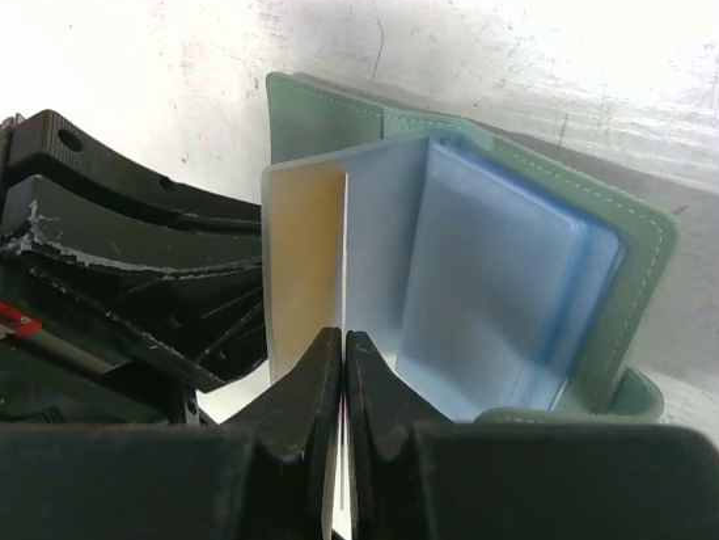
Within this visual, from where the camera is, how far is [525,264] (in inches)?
5.43

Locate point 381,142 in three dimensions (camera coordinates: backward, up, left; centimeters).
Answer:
(-15.3, 3.8, -0.7)

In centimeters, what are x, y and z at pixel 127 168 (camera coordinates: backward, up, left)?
(-15.8, 3.1, 7.1)

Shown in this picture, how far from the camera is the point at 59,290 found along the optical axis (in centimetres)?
13.2

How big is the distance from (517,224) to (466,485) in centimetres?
11.5

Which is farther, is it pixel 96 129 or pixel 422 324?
pixel 96 129

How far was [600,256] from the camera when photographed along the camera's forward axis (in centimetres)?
12.0

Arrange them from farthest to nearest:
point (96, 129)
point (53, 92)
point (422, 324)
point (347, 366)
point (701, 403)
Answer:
1. point (53, 92)
2. point (96, 129)
3. point (422, 324)
4. point (701, 403)
5. point (347, 366)

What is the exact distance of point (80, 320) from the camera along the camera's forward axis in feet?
0.45

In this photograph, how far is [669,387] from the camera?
149 mm

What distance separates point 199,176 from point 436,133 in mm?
162

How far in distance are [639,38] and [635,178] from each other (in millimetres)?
34

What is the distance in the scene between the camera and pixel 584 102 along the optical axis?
0.448 ft

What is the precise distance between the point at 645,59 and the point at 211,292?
5.52 inches

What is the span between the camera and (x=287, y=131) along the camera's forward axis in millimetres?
214

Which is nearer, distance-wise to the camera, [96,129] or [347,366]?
[347,366]

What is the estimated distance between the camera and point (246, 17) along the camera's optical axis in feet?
0.69

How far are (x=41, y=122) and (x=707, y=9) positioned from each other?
168 mm

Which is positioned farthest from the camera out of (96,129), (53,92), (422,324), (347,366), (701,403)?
(53,92)

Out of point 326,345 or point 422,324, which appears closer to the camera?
point 326,345

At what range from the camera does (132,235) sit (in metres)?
0.14

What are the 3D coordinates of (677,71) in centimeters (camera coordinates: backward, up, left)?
(-12.1, 4.6, -7.5)

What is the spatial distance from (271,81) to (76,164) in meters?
0.10
